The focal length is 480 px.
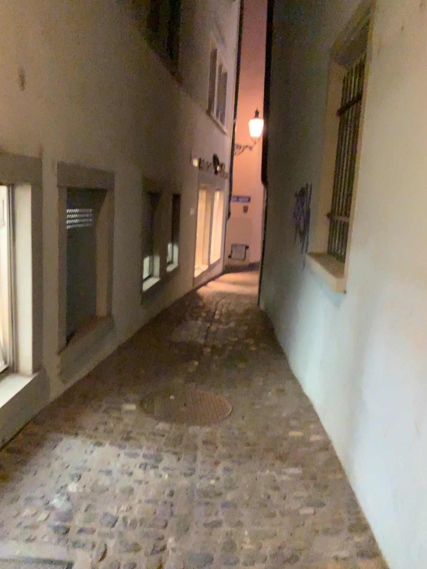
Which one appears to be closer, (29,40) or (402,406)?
(402,406)

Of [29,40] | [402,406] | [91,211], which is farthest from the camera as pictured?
[91,211]

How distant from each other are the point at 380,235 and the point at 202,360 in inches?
116

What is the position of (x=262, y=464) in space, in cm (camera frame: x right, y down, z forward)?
(28, 107, 272)

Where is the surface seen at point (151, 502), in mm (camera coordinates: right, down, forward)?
(-296, 1081, 2291)

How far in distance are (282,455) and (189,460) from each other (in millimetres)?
560

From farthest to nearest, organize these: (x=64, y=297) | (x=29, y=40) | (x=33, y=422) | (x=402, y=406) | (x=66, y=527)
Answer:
1. (x=64, y=297)
2. (x=33, y=422)
3. (x=29, y=40)
4. (x=66, y=527)
5. (x=402, y=406)

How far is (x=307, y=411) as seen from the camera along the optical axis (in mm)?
3520

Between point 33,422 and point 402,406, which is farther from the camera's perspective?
point 33,422

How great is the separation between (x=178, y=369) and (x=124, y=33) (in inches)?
124

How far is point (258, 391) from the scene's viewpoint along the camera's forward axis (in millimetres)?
3973

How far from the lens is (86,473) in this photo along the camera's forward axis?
2498mm

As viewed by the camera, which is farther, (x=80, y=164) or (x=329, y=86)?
(x=329, y=86)

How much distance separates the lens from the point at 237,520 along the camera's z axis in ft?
7.17

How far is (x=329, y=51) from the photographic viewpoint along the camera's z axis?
12.3 feet

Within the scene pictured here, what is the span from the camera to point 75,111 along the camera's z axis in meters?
3.35

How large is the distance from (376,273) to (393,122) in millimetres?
682

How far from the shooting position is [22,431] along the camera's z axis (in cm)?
285

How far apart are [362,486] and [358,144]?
5.89 ft

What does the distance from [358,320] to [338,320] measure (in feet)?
1.44

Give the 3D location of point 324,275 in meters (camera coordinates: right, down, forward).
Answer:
(0.78, -0.02, 3.32)

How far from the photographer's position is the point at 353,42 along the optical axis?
2.90 m

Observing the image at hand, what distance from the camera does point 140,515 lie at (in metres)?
2.18
